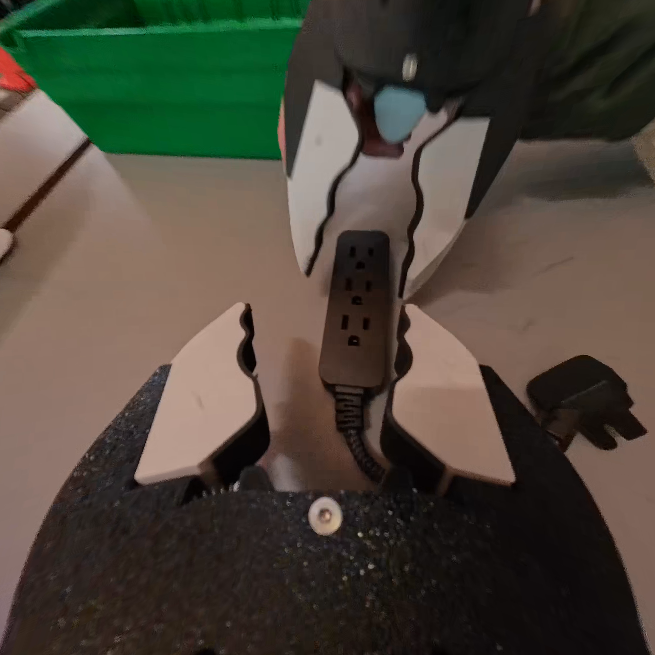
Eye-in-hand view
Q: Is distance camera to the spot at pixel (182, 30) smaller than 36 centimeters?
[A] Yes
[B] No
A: A
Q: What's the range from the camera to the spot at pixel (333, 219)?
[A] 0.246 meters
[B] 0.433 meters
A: A
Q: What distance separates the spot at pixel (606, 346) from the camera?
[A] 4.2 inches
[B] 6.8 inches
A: B
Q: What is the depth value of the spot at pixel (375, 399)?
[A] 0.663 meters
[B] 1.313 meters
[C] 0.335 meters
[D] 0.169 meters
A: D
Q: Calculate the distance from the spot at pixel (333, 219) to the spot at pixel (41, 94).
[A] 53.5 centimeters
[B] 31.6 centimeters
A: A
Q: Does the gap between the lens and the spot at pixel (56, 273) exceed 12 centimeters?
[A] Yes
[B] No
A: A
